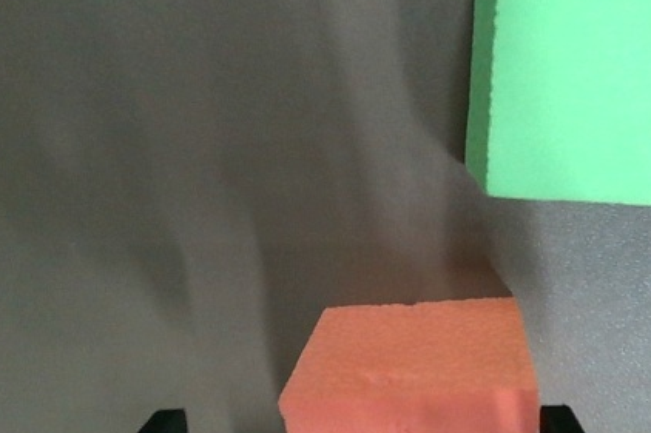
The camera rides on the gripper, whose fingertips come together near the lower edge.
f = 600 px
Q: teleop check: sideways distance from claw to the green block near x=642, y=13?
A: Right: 5.5 cm.
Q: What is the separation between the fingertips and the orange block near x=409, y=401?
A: About 3.9 cm.
